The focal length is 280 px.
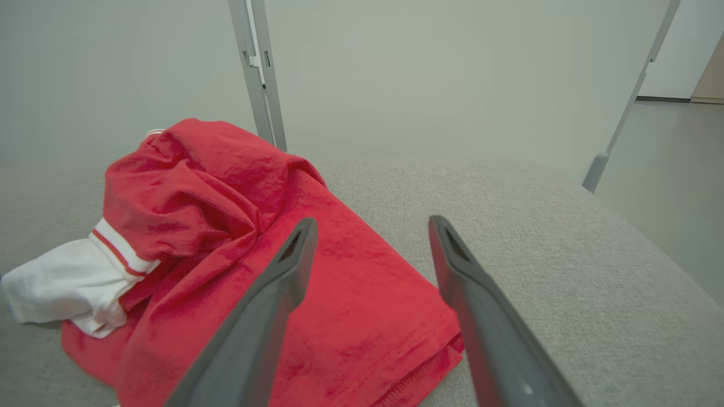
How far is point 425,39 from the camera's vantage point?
670 mm

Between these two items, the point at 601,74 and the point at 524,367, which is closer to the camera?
the point at 524,367

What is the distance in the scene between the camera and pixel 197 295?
18.2 cm

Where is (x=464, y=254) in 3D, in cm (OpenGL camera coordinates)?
(3.2, -1.7, -8.8)

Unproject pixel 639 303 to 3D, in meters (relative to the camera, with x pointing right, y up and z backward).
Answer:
(0.230, -0.085, -0.223)

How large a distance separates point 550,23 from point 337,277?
2.613 ft

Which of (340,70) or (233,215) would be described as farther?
(340,70)

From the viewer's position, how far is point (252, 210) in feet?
0.72

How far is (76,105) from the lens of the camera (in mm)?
751

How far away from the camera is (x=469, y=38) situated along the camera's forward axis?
66.6 cm

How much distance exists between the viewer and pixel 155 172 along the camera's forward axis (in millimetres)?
213

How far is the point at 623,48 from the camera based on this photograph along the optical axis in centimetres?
66.4

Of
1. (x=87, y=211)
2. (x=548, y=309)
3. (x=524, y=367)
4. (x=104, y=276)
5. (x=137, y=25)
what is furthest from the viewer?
(x=137, y=25)

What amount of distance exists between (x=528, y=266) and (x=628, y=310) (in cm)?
7.8

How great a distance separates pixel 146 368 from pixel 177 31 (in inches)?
30.97

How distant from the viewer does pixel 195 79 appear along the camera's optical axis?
2.358ft

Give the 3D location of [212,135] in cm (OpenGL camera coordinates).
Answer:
(-11.9, 5.3, -22.3)

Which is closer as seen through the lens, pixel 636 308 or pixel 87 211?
pixel 636 308

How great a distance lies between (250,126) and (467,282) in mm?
816

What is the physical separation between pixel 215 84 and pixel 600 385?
2.878 ft

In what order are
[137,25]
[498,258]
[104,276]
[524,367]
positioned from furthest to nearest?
1. [137,25]
2. [498,258]
3. [104,276]
4. [524,367]

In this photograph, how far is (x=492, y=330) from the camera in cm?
6.5

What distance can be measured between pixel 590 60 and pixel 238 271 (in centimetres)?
91.2
